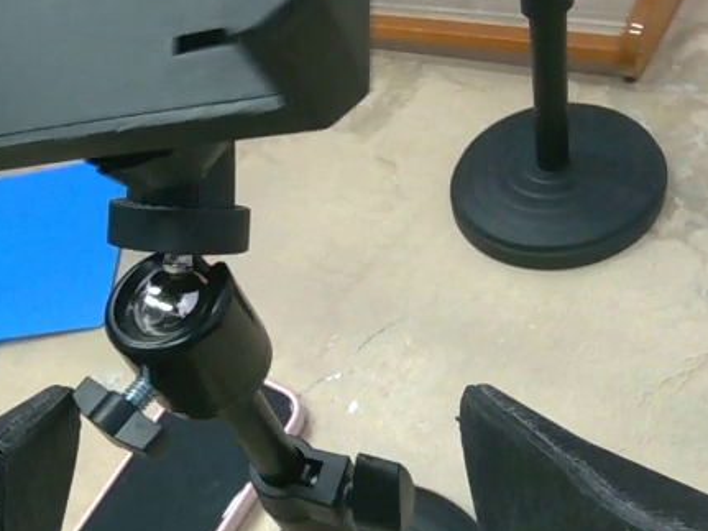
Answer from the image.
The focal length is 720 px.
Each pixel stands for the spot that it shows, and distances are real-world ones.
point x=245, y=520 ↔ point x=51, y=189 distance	12.6 in
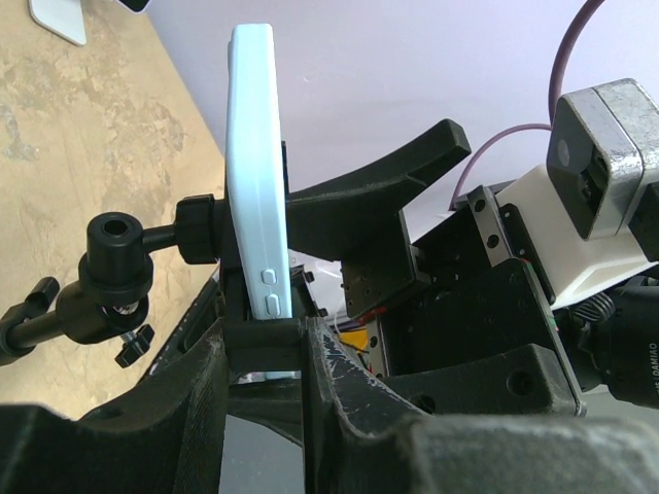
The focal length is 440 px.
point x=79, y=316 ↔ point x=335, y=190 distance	4.9 in
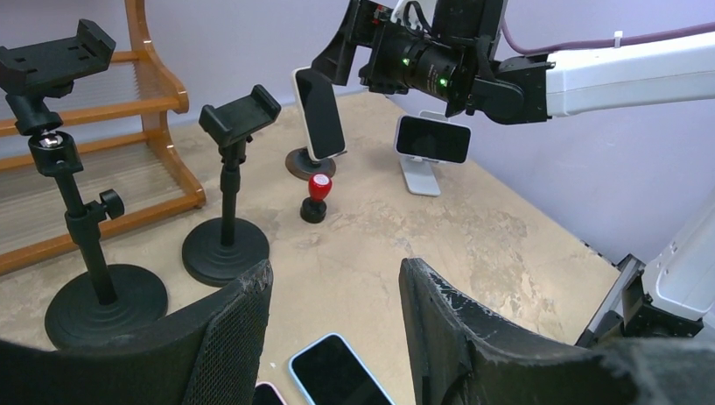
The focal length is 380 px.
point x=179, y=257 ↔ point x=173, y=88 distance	8.4 in
